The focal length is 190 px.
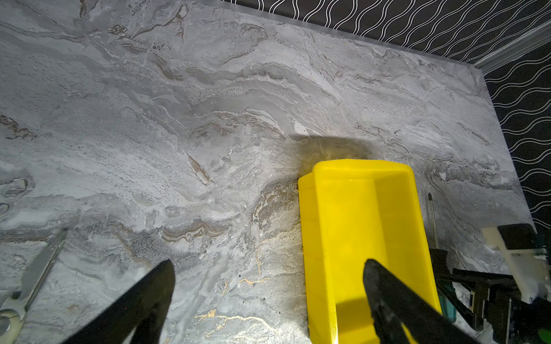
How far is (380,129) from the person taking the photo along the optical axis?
1.364 feet

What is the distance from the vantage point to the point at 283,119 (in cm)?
34.5

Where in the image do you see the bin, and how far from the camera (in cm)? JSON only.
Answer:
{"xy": [355, 214], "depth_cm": 35.0}

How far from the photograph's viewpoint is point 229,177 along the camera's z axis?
0.296m

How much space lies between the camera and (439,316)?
0.212 feet

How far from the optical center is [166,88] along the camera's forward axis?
29.0 cm

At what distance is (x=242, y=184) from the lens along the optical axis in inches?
11.81

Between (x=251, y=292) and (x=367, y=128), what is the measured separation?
353 millimetres

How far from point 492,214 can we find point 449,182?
0.458ft

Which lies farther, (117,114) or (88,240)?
(117,114)

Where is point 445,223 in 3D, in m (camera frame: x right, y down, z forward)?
(0.358, 0.101, 0.422)

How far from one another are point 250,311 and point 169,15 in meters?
0.450

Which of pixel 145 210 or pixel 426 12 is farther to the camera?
pixel 426 12

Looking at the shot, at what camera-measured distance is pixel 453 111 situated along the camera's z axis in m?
0.514

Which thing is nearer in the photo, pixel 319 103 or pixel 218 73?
pixel 218 73

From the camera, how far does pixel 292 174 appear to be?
0.329 meters

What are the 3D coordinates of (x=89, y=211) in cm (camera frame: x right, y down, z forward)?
(-22.6, 4.5, 23.4)

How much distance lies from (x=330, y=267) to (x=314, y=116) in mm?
242
